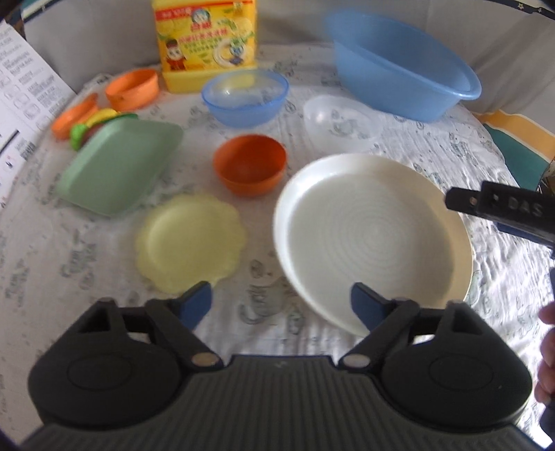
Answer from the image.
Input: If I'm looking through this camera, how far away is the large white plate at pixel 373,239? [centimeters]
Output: The distance between the lens and the large white plate at pixel 373,239 is 22.3 cm.
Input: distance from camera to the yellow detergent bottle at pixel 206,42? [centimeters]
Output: From where the picture was taken, the yellow detergent bottle at pixel 206,42 is about 28.2 cm away.
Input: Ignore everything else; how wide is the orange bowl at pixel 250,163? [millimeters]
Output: The width across the orange bowl at pixel 250,163 works out to 65 mm.
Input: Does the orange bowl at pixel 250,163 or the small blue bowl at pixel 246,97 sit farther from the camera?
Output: Between the orange bowl at pixel 250,163 and the small blue bowl at pixel 246,97, the greater distance from the camera belongs to the small blue bowl.
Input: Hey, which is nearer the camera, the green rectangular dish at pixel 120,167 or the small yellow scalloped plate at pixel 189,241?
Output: Of the green rectangular dish at pixel 120,167 and the small yellow scalloped plate at pixel 189,241, the lower depth value goes to the small yellow scalloped plate.
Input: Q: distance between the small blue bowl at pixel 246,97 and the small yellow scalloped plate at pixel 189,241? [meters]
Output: The straight-line distance between the small blue bowl at pixel 246,97 and the small yellow scalloped plate at pixel 189,241 is 0.231 m.
